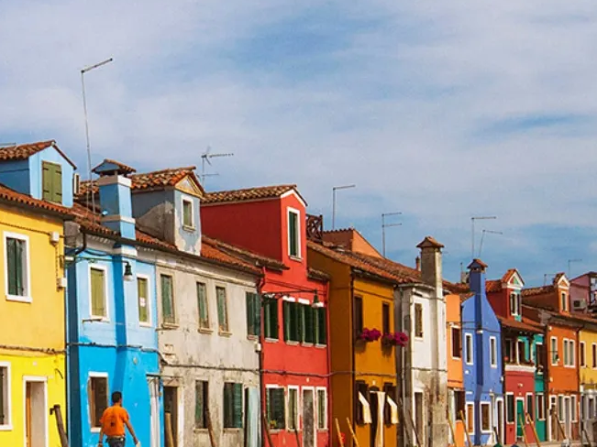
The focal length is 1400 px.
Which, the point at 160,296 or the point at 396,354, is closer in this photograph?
the point at 160,296

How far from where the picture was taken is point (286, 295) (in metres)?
41.2

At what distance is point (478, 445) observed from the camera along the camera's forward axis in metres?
55.7

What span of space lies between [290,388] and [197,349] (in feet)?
21.1

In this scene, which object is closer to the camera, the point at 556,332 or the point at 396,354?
the point at 396,354

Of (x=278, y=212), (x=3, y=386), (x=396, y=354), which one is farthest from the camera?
(x=396, y=354)

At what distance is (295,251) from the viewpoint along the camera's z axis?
1661 inches

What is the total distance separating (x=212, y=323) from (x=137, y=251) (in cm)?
479

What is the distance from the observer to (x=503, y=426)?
5999cm

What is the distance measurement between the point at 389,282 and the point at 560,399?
25721mm

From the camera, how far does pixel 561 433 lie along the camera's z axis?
63647mm

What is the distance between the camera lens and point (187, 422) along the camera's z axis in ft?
113

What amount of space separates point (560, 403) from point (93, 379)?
1703 inches

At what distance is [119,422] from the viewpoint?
23883 mm

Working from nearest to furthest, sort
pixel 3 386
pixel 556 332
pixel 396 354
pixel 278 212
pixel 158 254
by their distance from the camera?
pixel 3 386 < pixel 158 254 < pixel 278 212 < pixel 396 354 < pixel 556 332

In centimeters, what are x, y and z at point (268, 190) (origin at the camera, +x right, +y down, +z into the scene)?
(-89, -96, 4137)

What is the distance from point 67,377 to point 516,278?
3718cm

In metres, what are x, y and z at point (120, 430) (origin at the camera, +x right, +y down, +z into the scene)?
(-3.04, 3.56, 23.76)

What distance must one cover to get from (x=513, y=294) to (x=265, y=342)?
87.7ft

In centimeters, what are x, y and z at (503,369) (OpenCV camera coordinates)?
(869, 624, 6033)

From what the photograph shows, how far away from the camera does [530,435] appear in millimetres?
63731

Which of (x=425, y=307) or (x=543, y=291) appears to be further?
(x=543, y=291)

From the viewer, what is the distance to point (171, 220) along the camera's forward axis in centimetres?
3512
